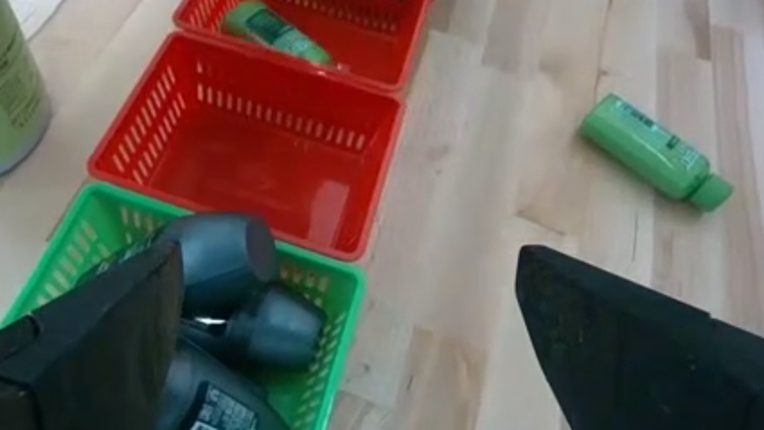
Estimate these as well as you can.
Question: My fingers vs the green basket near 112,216: how far apart, left to right (cm)? No need to be exact. Digits only. Use signs: + is right.
Answer: -11

Question: How far in front of the end effector tip, along its axis, is the green basket (cm)? No need to be exact. Digits only.
Answer: 19

Question: Is the green bottle near 621,130 left or right of the robot hand?
Answer: right

Question: How far in front of the tool tip does the green bottle near 621,130 sit along the approach axis, ignoring sideways offset (cm)? No need to be exact. Digits only.
Answer: 28

